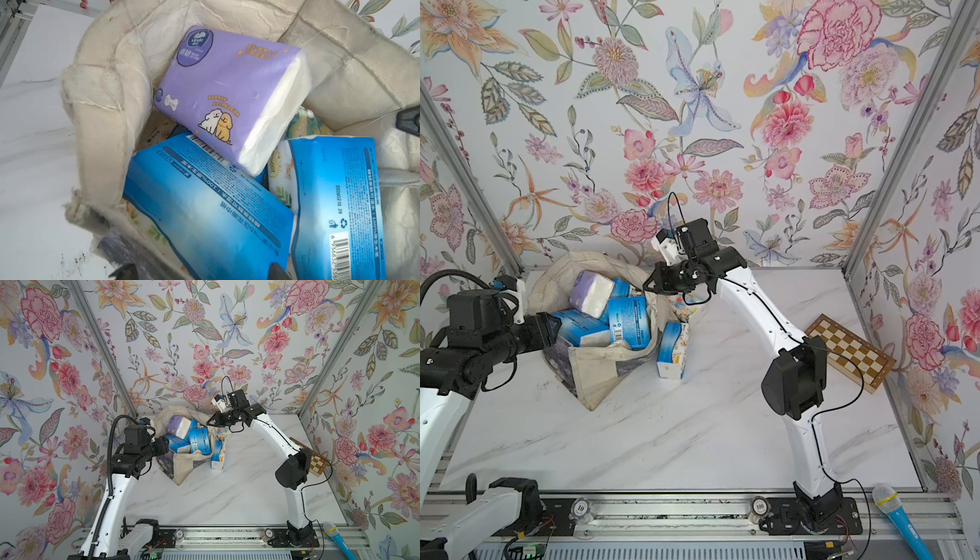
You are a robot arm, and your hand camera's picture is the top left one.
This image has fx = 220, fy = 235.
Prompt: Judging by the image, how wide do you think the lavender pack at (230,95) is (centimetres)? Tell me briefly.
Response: The lavender pack at (230,95) measures 11.9 centimetres across.

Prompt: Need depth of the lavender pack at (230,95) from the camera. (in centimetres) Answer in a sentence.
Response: Seen from the camera, the lavender pack at (230,95) lies at a depth of 17.8 centimetres.

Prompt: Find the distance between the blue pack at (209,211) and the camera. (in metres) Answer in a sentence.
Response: The distance between the lens and the blue pack at (209,211) is 0.152 metres.

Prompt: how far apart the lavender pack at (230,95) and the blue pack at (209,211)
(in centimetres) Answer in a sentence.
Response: The blue pack at (209,211) lies at a distance from the lavender pack at (230,95) of about 8.7 centimetres.

